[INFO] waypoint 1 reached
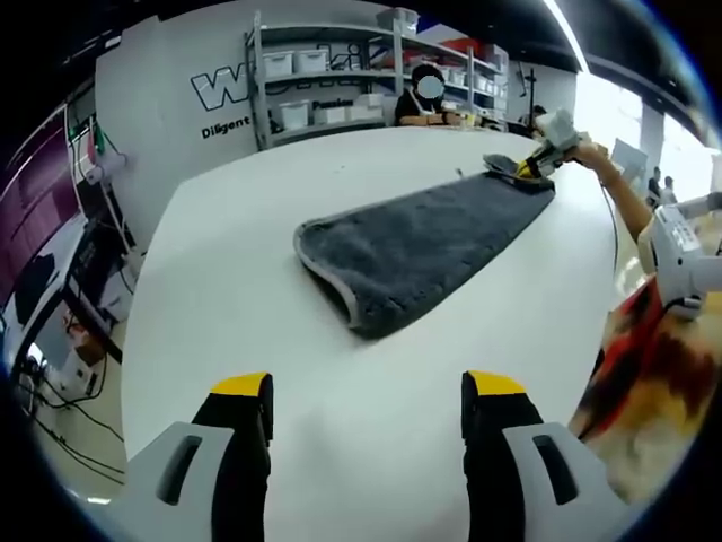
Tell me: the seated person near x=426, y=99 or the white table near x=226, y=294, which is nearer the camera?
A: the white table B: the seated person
A: the white table
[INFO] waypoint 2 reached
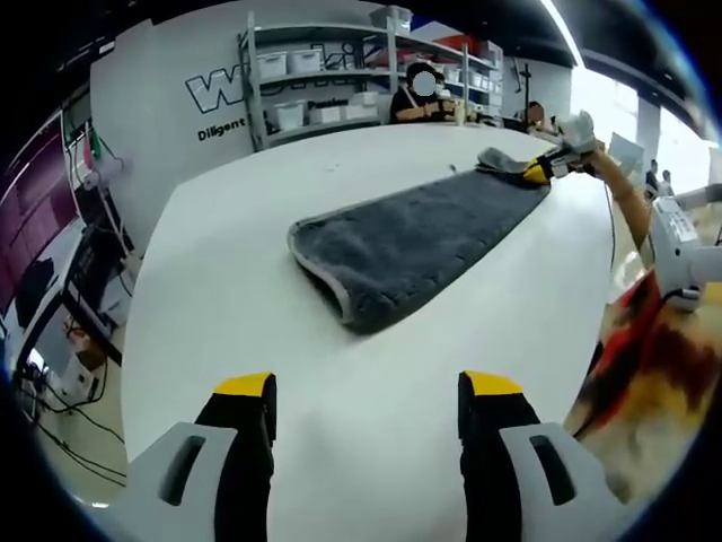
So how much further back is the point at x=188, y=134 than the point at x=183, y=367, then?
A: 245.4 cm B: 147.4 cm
B: 147.4 cm
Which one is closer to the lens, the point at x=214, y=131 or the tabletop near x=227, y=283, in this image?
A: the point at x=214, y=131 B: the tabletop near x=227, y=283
B: the tabletop near x=227, y=283
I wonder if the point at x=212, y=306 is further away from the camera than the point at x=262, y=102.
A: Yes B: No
B: No
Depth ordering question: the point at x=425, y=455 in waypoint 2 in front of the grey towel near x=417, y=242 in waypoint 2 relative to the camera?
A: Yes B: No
A: Yes
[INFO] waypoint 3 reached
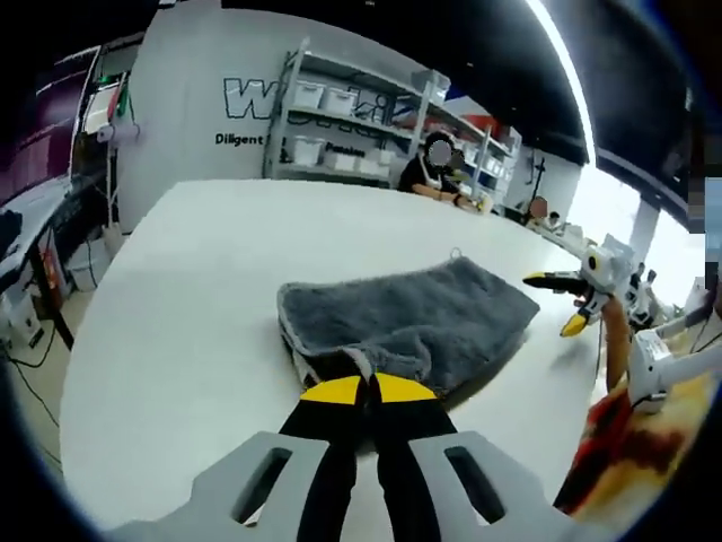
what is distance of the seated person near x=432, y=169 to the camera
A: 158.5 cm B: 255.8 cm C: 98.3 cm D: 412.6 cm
A: 158.5 cm
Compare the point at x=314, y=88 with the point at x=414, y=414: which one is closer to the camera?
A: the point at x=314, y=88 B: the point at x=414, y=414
B: the point at x=414, y=414
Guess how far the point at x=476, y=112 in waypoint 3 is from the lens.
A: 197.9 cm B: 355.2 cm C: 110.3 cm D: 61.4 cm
B: 355.2 cm
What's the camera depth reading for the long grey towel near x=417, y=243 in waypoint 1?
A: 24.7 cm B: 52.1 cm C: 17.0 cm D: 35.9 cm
A: 24.7 cm
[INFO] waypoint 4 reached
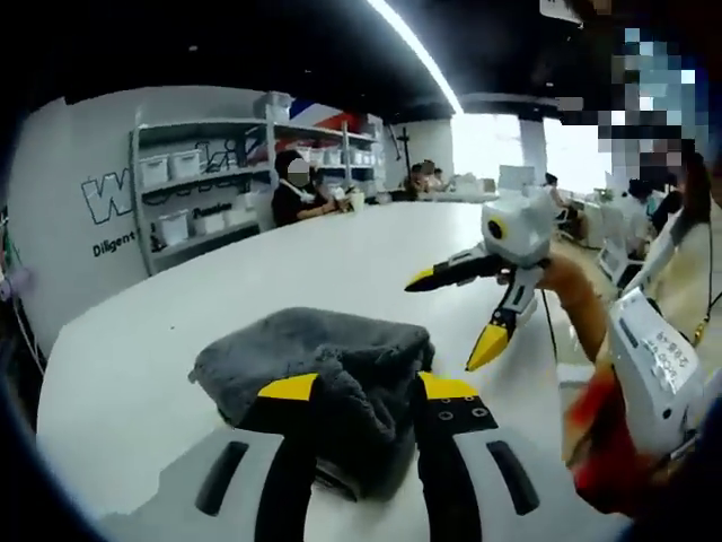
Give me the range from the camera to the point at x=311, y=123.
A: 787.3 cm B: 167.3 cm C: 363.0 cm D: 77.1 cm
C: 363.0 cm
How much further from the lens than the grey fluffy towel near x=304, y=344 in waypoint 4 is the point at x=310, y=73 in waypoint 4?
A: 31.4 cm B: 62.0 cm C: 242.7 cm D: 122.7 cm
C: 242.7 cm
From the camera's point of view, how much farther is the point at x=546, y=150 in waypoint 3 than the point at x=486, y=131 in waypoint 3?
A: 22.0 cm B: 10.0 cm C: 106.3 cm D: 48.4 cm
C: 106.3 cm
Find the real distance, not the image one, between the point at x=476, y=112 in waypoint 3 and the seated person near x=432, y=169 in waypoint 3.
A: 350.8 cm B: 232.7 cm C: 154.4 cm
A: 350.8 cm
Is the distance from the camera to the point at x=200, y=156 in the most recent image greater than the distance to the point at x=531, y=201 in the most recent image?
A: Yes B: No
A: Yes
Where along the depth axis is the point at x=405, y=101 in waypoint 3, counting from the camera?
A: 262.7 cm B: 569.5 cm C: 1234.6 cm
A: 262.7 cm
